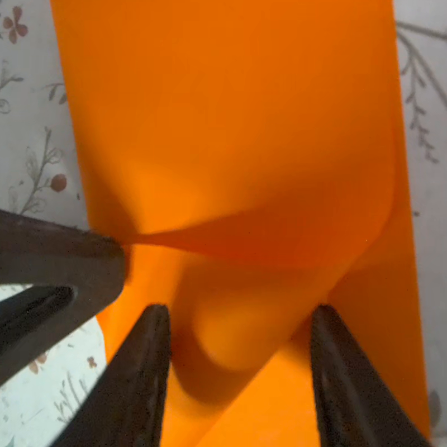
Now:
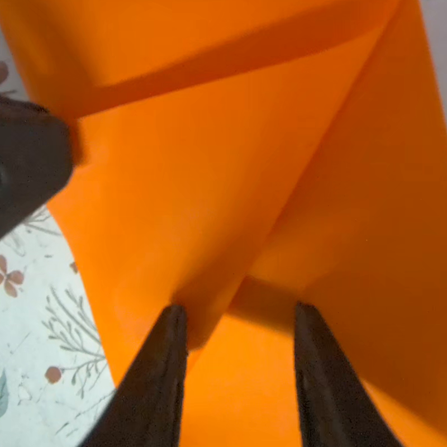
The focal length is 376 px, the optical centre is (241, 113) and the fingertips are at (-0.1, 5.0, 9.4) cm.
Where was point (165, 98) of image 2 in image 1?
[190, 253]
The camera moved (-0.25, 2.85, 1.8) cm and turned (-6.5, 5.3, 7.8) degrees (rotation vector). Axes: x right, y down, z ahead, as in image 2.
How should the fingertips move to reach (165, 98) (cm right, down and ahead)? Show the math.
Match in image 1: (190, 253)
Lens distortion: small, but non-square pixels can throw off triangulation
Estimated depth ≈ 9.2 cm
Right of the camera = (x - centre x) × depth / focal length = (165 - 241) × 9.2 / 376 = -1.9 cm
Down from the camera = (y - centre y) × depth / focal length = (98 - 113) × 9.2 / 376 = -0.4 cm
From the fingertips = (right, down, depth) - fingertips = (-1.9, -0.4, 9.2) - (-0.1, 5.0, 9.4) = (-1.8, -5.4, -0.2) cm
Between the fingers? no
